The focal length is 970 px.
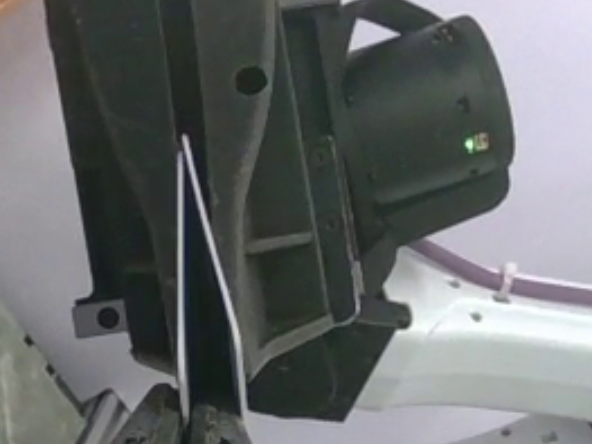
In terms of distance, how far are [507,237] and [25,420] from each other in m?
0.391

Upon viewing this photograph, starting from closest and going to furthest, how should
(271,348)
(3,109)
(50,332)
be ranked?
1. (271,348)
2. (3,109)
3. (50,332)

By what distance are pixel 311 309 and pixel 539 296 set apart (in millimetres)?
218

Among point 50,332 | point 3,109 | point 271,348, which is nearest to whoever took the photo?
point 271,348

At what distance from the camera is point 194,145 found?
22.4 cm

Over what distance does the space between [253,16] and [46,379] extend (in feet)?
1.805

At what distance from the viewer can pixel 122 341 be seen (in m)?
0.797

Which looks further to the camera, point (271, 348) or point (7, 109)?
point (7, 109)

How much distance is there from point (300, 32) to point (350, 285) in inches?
2.76

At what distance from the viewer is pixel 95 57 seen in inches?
9.24

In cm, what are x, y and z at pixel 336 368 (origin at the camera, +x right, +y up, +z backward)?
(1.5, -5.6, -37.2)

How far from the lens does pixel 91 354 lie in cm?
79.9

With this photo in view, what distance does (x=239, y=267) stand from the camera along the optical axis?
0.196 meters

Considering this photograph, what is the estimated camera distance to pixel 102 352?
2.621 ft

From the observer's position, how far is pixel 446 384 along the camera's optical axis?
1.365ft

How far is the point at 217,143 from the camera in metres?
0.217

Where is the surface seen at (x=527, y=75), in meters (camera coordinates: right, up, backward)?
(0.167, 0.105, -0.729)

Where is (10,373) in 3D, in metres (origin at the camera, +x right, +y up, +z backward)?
(-0.208, -0.110, -0.688)

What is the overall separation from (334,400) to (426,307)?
0.186ft

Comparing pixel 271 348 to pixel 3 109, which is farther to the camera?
pixel 3 109

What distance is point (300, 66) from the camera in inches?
10.61

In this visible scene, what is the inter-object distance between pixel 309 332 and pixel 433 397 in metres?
0.195
